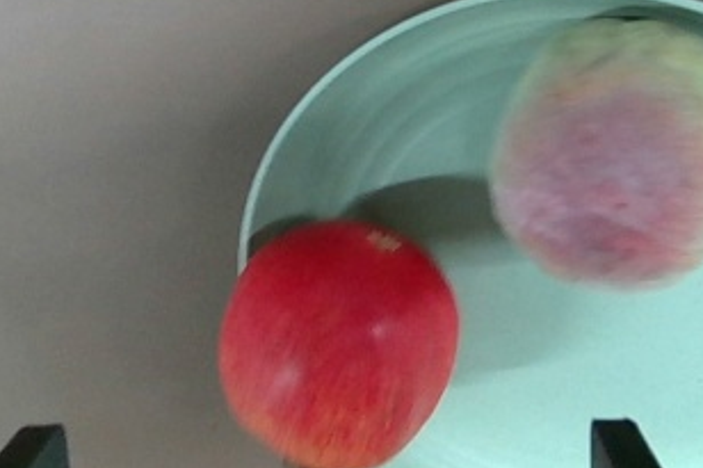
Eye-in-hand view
Query: To give the red pomegranate more sideways clearance from the fuzzy yellow-green fruit seen at (628, 151), which way should the red pomegranate be slid in the image, left or right?
Result: Left.
Query: To move the view from the fuzzy yellow-green fruit seen at (628, 151) over to the red pomegranate, should the frame pan left or right?
Result: Left.
Query: Calling sorted(objects, key=lambda o: o.y) on pixel coordinates with y pointing down, which is last, the fuzzy yellow-green fruit seen at (628, 151) or the red pomegranate?
Result: The red pomegranate.
